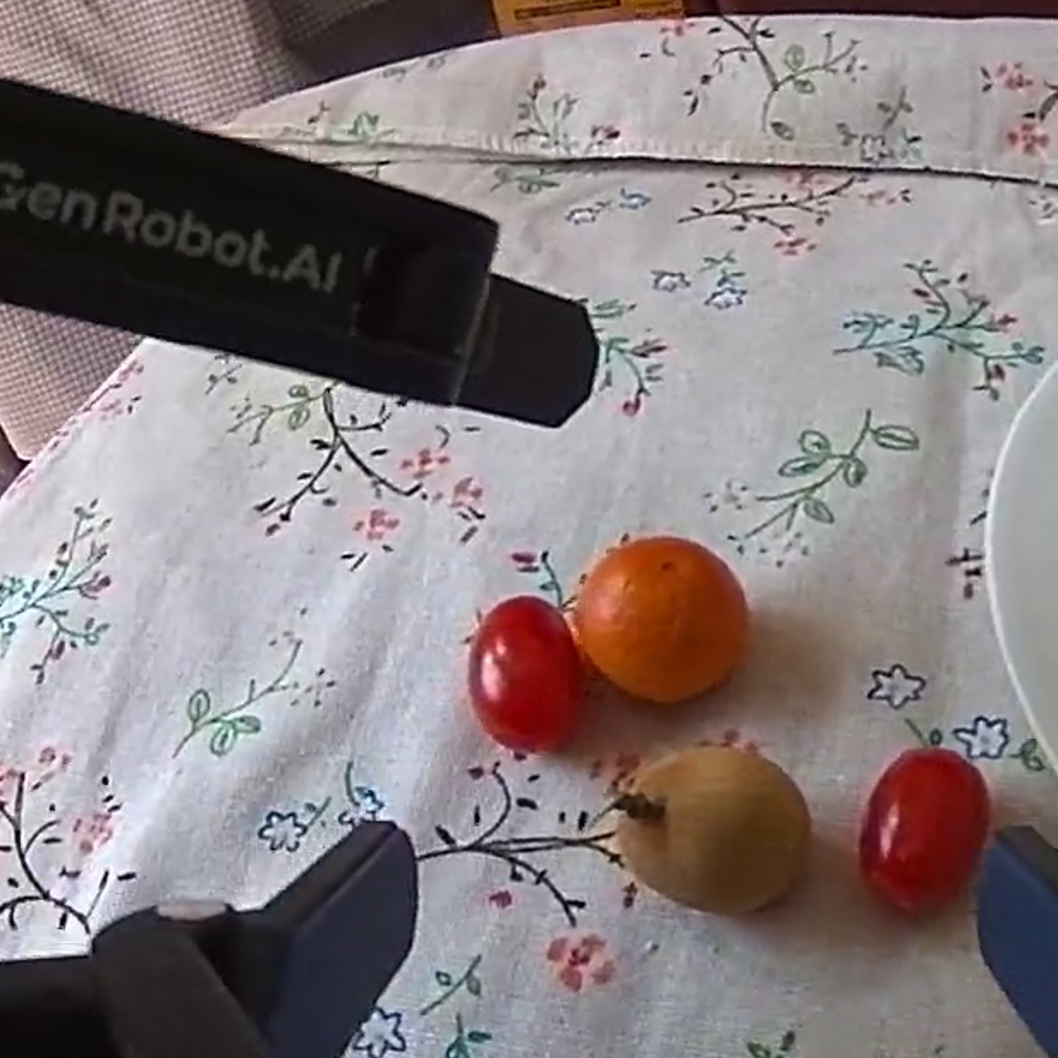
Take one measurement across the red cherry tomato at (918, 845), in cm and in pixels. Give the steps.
Real span ≈ 2.6 cm
Edge pixels: (898, 907), (950, 751)
Apparent span = √((950 - 898)² + (907 - 751)²) = 164 px
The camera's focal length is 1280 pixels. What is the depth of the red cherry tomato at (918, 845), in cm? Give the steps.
Depth = focal length × real span / apparent span = 1280 × 2.6 / 164 = 20.3 cm
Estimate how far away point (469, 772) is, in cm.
22.9
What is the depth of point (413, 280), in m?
0.13
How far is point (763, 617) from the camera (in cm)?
24.2
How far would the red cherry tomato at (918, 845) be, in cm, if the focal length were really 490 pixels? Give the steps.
Depth = focal length × real span / apparent span = 490 × 2.6 / 164 = 7.8 cm
